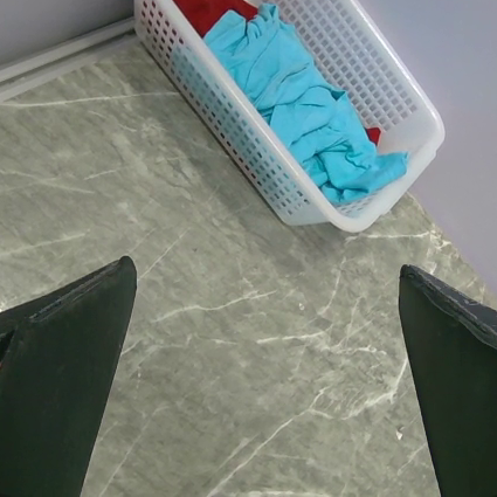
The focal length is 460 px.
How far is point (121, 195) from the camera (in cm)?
41.4
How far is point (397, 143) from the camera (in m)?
0.593
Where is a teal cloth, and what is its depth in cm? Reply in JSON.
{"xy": [310, 114], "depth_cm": 50.3}
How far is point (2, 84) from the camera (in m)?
0.395
